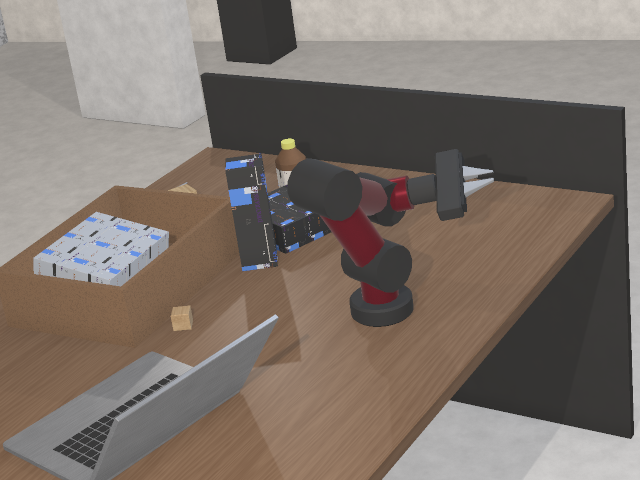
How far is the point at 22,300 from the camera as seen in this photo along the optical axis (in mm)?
2527

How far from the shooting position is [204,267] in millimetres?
2624

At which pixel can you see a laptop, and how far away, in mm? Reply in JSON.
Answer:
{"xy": [144, 425], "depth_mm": 2003}

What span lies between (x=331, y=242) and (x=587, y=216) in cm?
52.0

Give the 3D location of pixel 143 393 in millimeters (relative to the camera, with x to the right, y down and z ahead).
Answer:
(-300, 261, 2271)

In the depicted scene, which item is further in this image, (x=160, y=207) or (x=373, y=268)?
(x=160, y=207)

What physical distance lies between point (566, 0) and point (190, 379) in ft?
12.961

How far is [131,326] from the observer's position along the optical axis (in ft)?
7.958

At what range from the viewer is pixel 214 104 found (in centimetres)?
327.8

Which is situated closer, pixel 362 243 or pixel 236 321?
pixel 362 243

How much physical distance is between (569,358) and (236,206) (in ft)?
3.029

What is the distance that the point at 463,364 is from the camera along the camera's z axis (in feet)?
7.381

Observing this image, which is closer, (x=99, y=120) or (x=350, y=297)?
(x=350, y=297)

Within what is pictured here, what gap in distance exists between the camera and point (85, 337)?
2492mm

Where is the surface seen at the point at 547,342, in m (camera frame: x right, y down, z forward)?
(0.522, 0.235, 3.066)

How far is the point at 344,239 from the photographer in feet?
7.593

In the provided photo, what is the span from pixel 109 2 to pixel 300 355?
10.293 feet

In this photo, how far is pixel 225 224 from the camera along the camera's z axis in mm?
2677
